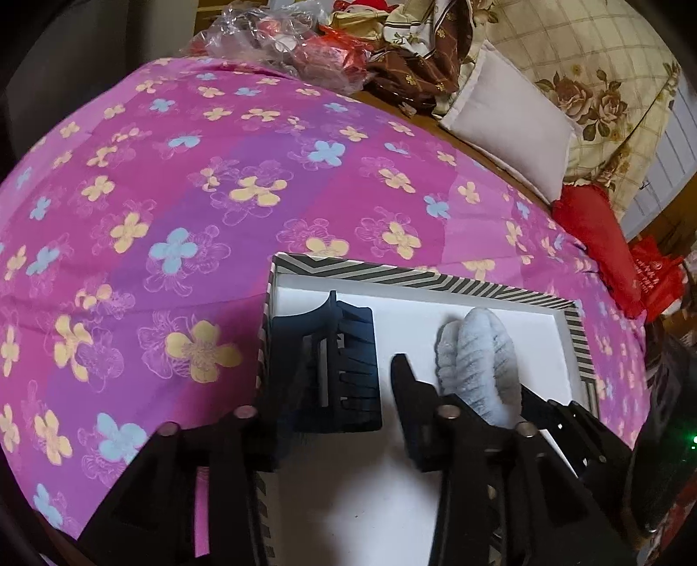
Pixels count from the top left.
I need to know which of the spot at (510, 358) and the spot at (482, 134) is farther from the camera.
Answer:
spot at (482, 134)
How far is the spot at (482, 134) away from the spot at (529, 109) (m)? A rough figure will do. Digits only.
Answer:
0.21
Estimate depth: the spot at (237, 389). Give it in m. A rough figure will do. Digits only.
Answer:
0.14
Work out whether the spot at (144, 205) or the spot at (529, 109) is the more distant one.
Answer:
spot at (529, 109)
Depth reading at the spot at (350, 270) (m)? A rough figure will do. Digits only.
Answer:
0.16
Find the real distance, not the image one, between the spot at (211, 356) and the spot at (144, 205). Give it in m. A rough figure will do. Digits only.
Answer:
0.15
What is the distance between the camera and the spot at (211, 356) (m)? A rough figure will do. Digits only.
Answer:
0.14
